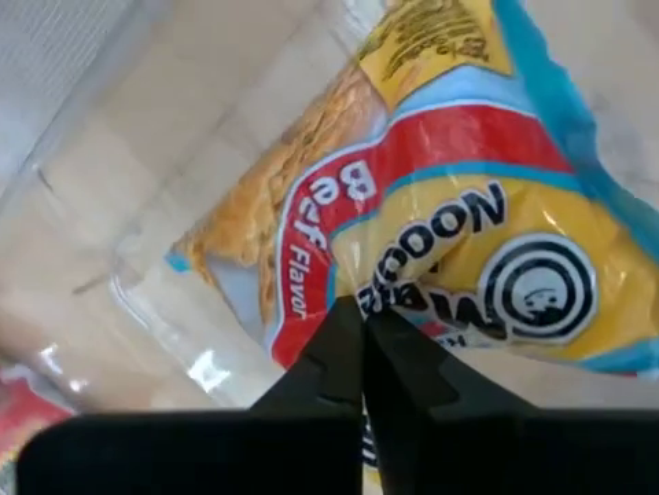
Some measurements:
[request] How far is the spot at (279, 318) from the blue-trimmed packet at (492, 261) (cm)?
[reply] 5.2 cm
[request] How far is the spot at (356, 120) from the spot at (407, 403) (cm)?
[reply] 6.3 cm
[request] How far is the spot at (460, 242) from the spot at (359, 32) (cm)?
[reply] 12.1 cm
